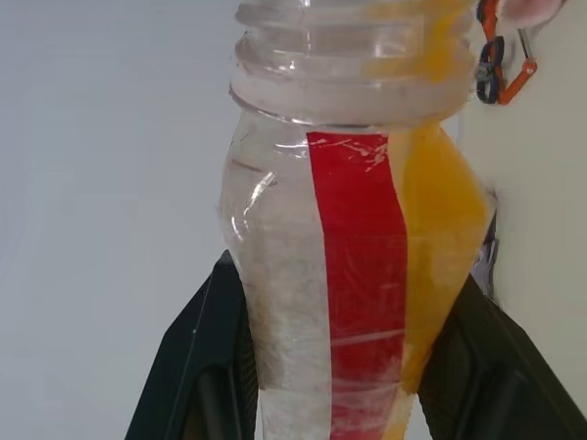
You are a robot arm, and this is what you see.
Q1. How much is the distance from the spot at pixel (x=486, y=47) to the bottle at (x=354, y=274)? Reply in plain English.
A1. Around 59.6 cm, point to point.

Q2. Can you estimate how far the spot at pixel (x=349, y=314) is from the spot at pixel (x=277, y=338)? Reply in plain English.
A2. Estimated: 1.4 cm.

Q3. Report the point-to-point distance between the spot at pixel (x=385, y=321) and the spot at pixel (x=546, y=18). Reply in plain English.
A3. Somewhere around 51.4 cm.

Q4. Let me know the depth of the bottle at (x=354, y=274). Reply in plain English.
A4. Around 5.9 cm.

Q5. What depth would a depth sensor at the camera report for the spot at pixel (x=546, y=18)? Reply in plain English.
A5. Looks like 42.7 cm.

